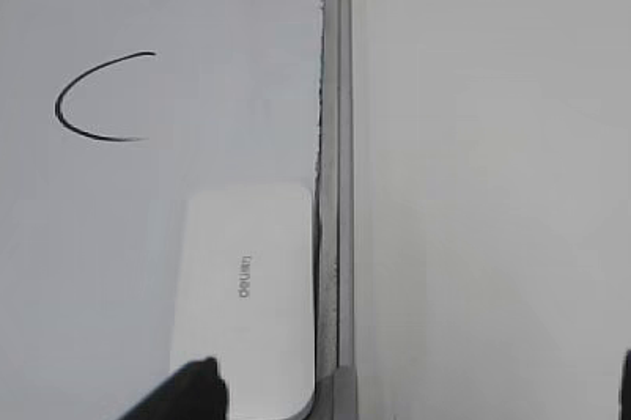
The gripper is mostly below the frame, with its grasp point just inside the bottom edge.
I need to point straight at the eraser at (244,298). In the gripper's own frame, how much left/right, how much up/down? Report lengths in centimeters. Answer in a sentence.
The sideways and vertical offset from the gripper's axis to the eraser at (244,298) is 7.9 cm to the left and 9.7 cm down.
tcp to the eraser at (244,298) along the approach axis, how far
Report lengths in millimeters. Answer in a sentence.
In the pointing direction, the distance still to close between the jaws and the eraser at (244,298) is 219 mm.
